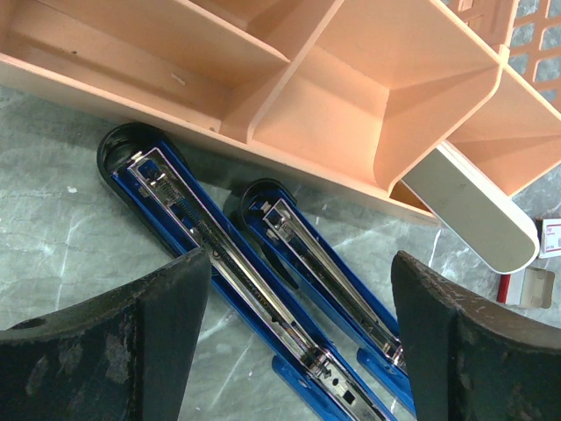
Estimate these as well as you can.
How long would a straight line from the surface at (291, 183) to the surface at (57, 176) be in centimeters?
Approximately 10.5 cm
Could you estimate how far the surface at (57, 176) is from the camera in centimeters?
Approximately 15.3 cm
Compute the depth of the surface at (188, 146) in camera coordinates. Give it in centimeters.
Approximately 17.5 cm
